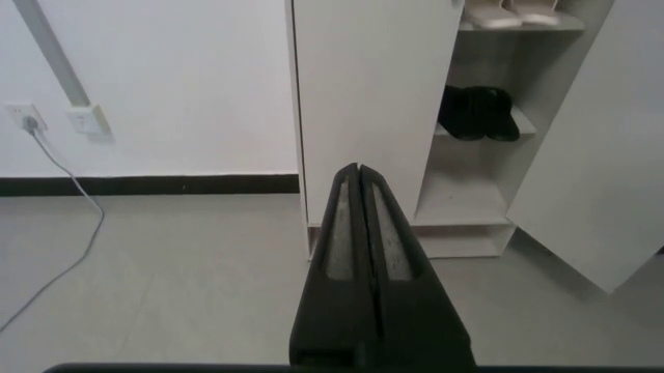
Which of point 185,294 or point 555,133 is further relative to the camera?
point 185,294

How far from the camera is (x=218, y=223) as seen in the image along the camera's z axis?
2.841 ft

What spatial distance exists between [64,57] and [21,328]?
0.546 metres

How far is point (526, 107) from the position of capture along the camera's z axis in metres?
0.659

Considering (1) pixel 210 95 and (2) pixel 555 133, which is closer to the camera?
(2) pixel 555 133

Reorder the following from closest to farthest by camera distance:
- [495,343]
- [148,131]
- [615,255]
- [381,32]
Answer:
[381,32] < [615,255] < [495,343] < [148,131]

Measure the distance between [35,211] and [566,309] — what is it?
129.7 cm

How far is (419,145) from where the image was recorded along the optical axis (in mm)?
569

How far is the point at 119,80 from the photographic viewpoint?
2.388ft

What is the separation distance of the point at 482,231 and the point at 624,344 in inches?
12.81

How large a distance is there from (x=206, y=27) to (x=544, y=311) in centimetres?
88.5

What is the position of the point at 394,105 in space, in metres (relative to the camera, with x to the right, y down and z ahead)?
(0.098, -0.130, 0.513)

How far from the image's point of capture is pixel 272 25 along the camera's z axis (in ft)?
2.166

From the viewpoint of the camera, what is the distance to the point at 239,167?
2.919 ft

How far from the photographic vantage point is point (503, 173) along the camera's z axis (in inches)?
29.34

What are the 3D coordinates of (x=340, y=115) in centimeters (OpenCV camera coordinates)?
(1.7, -11.5, 51.9)

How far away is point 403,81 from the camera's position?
48.8 cm

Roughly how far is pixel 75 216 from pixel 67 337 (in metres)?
0.358

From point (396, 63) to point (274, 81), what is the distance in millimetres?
344

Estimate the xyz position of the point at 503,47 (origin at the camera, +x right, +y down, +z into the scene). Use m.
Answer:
(0.357, -0.296, 0.697)

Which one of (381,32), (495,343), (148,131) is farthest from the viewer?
(148,131)

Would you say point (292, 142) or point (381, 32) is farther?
point (292, 142)

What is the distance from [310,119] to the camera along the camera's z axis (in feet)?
1.701
